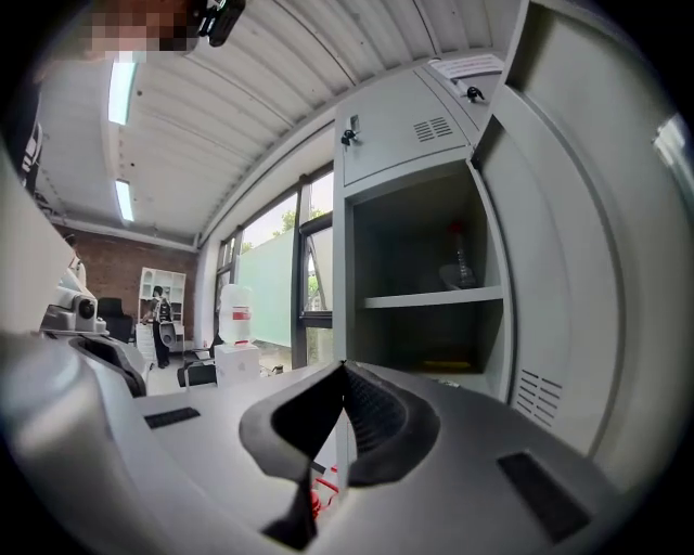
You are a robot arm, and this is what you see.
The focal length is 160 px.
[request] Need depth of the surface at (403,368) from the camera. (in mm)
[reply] 450 mm.
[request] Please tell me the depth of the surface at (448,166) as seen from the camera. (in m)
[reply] 0.221 m.
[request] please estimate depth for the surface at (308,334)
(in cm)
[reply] 140.6 cm.
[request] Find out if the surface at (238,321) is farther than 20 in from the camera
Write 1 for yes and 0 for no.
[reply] 1
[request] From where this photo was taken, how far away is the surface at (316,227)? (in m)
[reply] 1.392 m.
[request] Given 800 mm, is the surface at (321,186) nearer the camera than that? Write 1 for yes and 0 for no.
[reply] 0
